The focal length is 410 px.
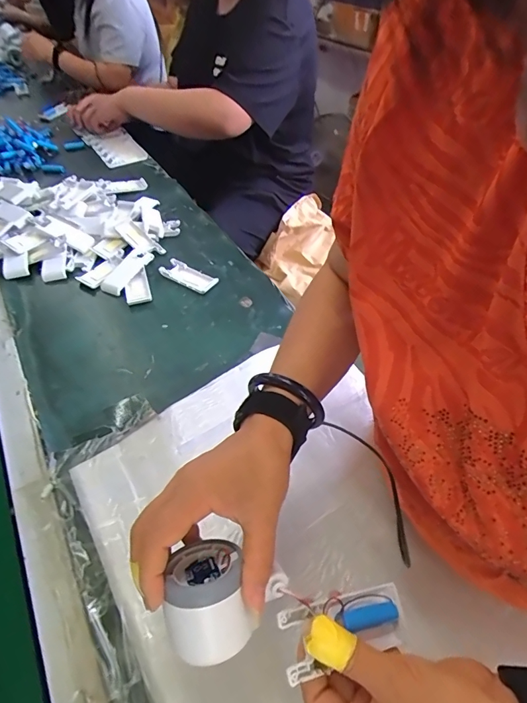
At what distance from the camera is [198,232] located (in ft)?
2.634

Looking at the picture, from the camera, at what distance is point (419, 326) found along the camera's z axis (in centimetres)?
25.6

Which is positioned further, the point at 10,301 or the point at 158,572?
the point at 10,301

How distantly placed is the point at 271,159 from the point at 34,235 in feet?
2.173

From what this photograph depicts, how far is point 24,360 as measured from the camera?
582mm

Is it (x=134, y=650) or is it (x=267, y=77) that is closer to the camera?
(x=134, y=650)

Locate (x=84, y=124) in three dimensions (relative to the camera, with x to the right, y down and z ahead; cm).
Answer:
(-48.1, -61.1, 110.9)

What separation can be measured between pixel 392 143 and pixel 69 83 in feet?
5.236

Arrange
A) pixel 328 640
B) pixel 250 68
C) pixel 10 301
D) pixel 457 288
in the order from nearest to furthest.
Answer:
1. pixel 457 288
2. pixel 328 640
3. pixel 10 301
4. pixel 250 68

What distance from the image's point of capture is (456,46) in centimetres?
19.9

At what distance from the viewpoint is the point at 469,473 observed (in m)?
0.242

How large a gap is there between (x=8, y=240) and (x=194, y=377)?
0.464 metres

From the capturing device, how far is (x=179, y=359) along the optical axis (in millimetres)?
603

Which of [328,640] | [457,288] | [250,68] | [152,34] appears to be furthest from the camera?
[152,34]

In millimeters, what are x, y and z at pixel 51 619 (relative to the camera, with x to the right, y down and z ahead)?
(-196, 247, 380)

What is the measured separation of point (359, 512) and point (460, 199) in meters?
0.335

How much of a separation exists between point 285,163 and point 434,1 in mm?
1062

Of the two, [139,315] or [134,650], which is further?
[139,315]

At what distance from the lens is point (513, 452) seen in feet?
0.723

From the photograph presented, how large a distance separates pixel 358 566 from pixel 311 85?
1189mm

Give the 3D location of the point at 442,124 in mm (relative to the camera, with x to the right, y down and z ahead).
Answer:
(92, -117, 213)

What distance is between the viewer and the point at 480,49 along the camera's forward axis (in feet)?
0.630

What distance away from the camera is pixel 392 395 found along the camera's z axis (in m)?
0.273
